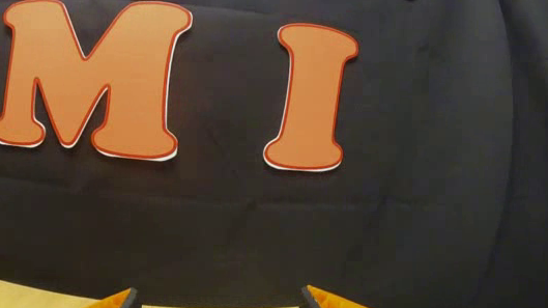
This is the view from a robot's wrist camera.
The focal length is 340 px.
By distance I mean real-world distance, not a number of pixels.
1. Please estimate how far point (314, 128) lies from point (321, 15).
approx. 9.6 inches
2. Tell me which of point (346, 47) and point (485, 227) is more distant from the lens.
point (485, 227)
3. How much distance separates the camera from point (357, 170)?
approx. 25.0 inches
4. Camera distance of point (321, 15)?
approx. 22.6 inches
